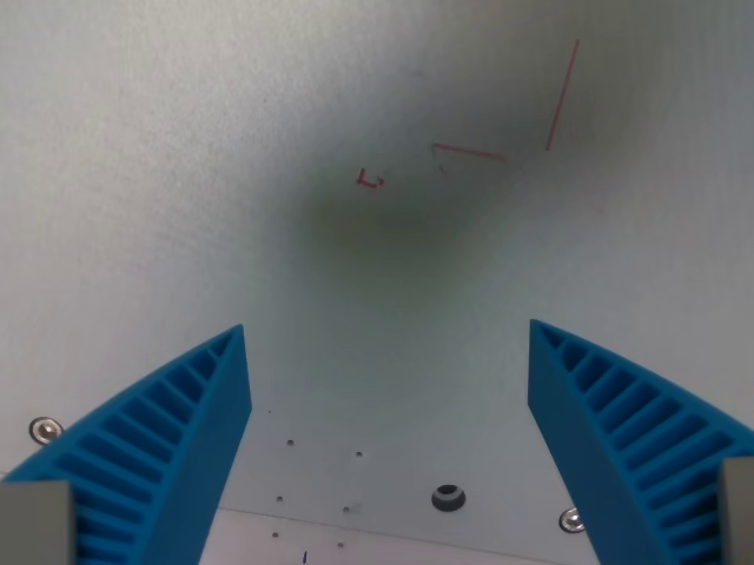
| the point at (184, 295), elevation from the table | 0.0 centimetres |
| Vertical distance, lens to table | 29.9 centimetres |
